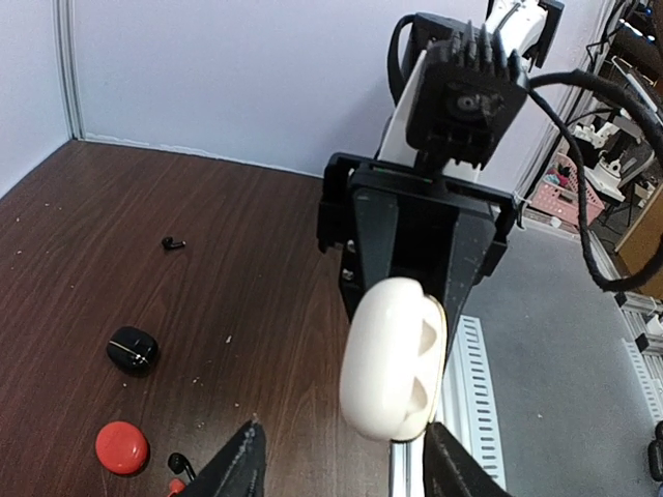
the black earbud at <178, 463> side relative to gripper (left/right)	Left.
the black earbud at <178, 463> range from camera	247 millimetres.
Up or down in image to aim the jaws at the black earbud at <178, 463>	Down.
